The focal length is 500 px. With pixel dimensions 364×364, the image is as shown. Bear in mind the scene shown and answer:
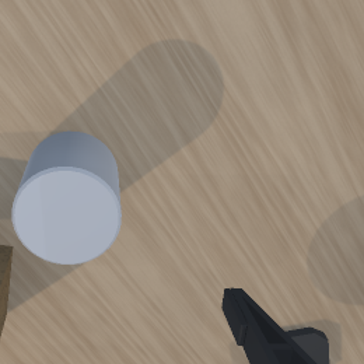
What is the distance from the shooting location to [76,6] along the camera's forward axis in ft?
0.67

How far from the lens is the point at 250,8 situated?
21.6 cm

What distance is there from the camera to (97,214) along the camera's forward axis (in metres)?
0.19

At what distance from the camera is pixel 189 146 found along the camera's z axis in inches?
9.23

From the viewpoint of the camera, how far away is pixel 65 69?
212mm

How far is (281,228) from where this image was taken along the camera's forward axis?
25.8 cm

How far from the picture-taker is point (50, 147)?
0.20m

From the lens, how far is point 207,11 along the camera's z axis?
8.41 inches

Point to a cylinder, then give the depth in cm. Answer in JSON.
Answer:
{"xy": [69, 199], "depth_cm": 18.5}
